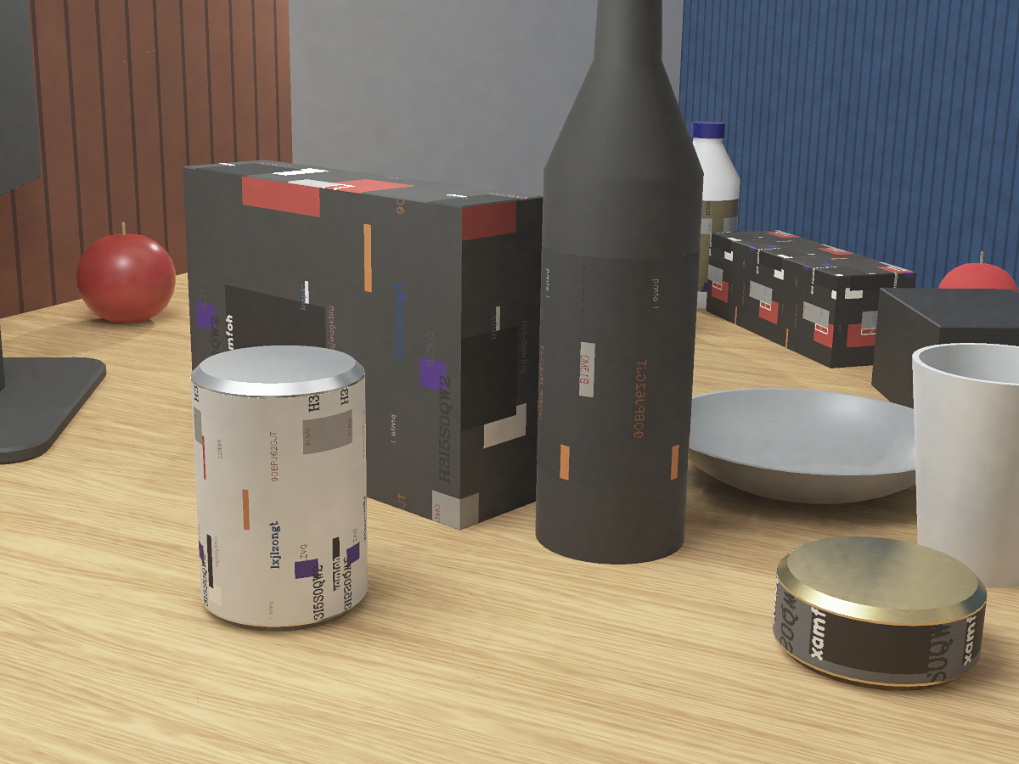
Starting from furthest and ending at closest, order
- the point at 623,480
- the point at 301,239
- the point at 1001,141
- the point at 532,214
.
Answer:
the point at 1001,141 → the point at 301,239 → the point at 532,214 → the point at 623,480

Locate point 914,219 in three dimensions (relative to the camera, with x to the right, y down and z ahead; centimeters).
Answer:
(115.0, -46.1, 383.5)

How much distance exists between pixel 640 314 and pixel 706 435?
0.208m

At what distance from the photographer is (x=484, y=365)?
684mm

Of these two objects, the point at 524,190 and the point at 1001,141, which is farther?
the point at 524,190

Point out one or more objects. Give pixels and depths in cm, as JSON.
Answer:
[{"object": "can", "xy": [879, 613], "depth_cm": 52.7}, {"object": "bowl", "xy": [803, 444], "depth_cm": 82.5}]

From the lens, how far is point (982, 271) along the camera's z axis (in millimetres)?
1122

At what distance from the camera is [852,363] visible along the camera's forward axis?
3.399ft

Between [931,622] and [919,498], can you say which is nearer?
[931,622]

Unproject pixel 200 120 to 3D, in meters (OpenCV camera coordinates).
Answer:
(-0.309, -0.261, 1.353)

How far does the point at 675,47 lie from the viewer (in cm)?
460.1

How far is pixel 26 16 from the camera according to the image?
1067 mm

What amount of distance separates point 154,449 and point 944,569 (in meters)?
0.469

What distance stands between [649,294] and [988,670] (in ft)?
0.713

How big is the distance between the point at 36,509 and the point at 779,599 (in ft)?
1.290

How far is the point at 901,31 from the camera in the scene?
12.444 ft

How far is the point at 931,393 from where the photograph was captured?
24.61 inches

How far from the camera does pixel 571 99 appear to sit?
443.2 centimetres
